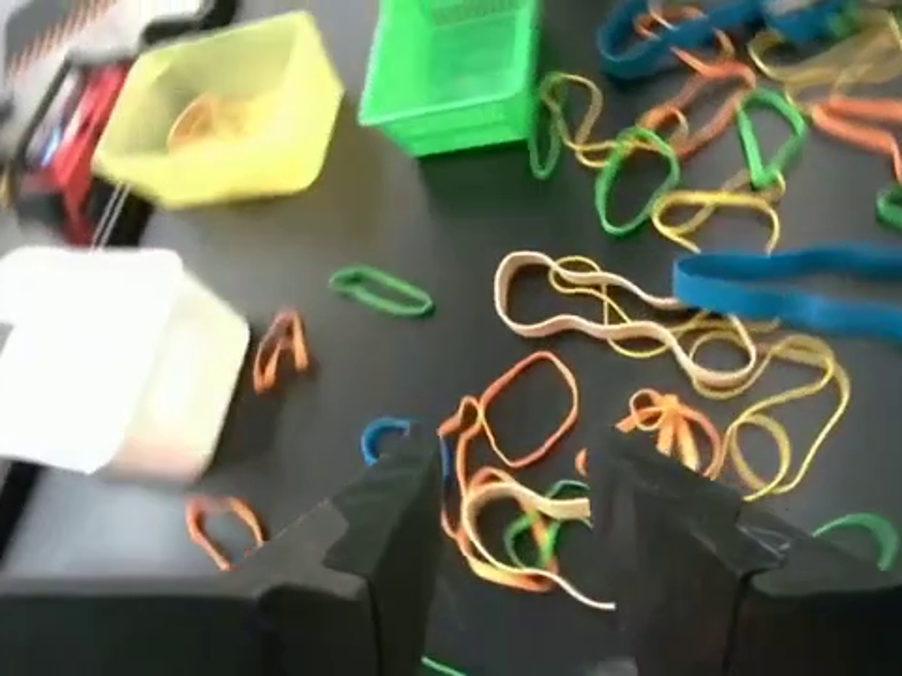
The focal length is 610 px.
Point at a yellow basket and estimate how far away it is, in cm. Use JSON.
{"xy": [202, 153], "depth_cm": 44.9}
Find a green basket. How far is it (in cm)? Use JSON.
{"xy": [478, 47], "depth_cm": 46.8}
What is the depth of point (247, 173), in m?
0.468
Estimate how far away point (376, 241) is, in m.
0.439
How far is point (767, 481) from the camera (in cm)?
29.2
